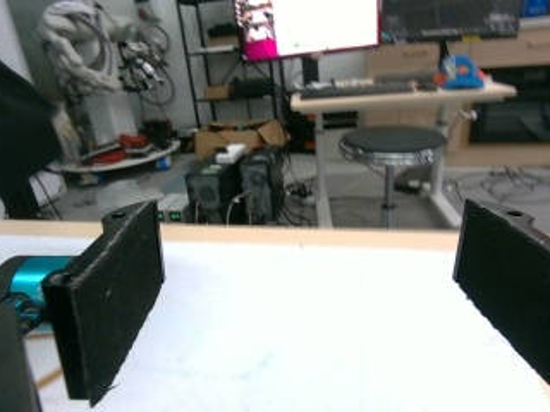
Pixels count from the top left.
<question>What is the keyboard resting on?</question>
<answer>The desk in the background</answer>
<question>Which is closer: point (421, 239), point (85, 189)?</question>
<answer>Point (421, 239)</answer>
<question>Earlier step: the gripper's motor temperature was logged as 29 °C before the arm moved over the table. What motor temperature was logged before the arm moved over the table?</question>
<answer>29 °C</answer>
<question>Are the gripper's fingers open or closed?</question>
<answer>Open, wide apart</answer>
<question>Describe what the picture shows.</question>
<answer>A white tabletop seen between two black gripper fingers, with a cluttered lab behind it containing a desk with screens, a round stool, computer cases and a white robot arm.</answer>
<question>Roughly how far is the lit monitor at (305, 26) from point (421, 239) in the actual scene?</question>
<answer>1.42 meters</answer>
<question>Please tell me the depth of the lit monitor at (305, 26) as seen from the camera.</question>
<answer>1.62 meters</answer>
